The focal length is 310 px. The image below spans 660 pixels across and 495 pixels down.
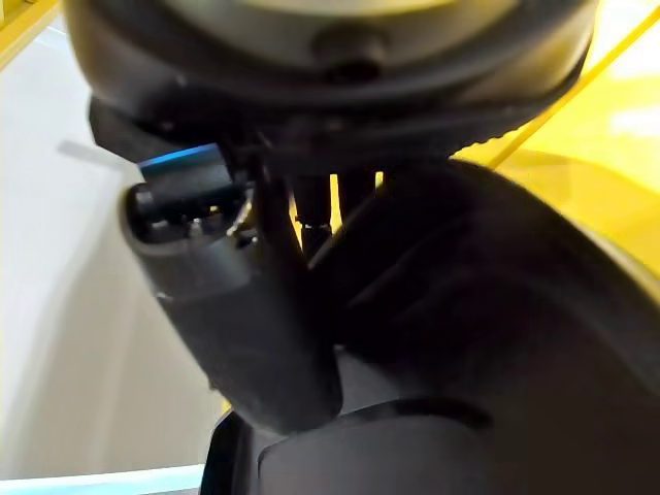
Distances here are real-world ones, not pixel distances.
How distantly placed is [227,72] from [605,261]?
0.249 feet

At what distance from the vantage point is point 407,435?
0.257ft

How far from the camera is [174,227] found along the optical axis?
0.05 m

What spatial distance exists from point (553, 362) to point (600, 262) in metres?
0.02

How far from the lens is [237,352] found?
61 mm

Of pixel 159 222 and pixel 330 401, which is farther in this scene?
pixel 330 401

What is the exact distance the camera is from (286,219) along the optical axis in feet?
0.20

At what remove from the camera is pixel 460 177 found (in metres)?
0.07

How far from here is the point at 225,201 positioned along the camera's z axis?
0.05m

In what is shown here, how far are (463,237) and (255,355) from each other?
5.5cm

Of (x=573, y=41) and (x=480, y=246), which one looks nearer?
(x=573, y=41)

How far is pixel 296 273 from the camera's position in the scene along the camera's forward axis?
0.06m

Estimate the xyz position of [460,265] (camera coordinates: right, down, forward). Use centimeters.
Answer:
(3.2, 0.2, 7.7)

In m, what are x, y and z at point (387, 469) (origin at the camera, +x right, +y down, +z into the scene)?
(0.015, 0.055, 0.081)

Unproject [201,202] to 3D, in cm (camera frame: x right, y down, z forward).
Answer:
(-2.2, -1.0, 5.4)

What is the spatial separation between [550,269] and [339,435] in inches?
2.73

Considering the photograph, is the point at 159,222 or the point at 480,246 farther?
the point at 480,246

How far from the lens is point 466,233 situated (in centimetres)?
7.6

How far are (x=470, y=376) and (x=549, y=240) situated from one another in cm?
3.5

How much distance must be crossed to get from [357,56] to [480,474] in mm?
86

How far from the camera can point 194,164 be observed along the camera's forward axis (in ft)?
0.17
